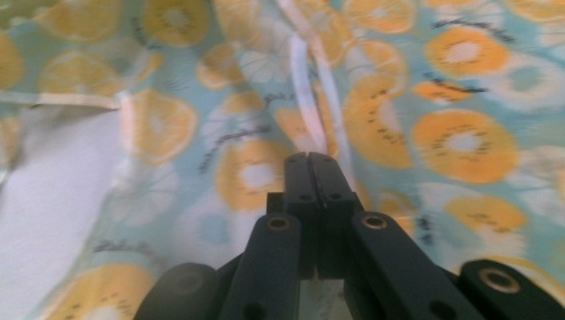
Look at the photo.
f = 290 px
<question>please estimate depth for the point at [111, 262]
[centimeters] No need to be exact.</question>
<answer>12 cm.</answer>
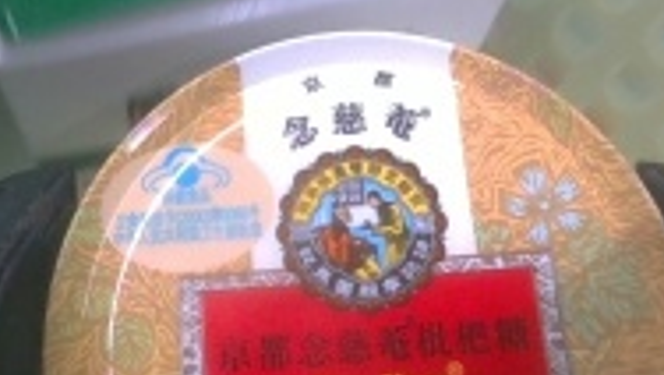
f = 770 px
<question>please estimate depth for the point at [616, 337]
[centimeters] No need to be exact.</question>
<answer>7 cm.</answer>
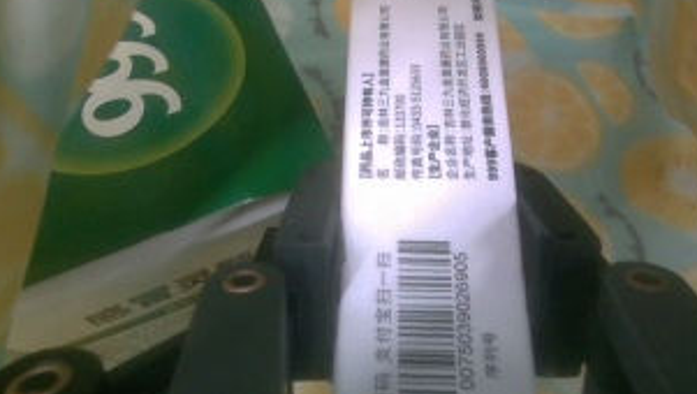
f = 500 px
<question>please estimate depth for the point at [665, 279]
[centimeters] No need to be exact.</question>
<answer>7 cm.</answer>
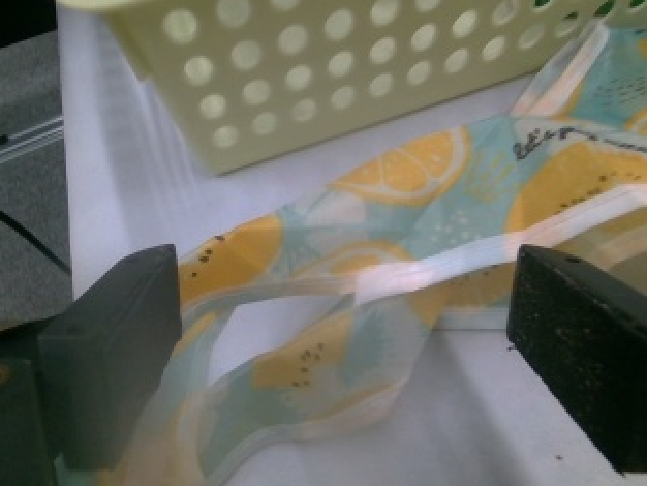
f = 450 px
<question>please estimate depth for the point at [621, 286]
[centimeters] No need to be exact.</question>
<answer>8 cm.</answer>
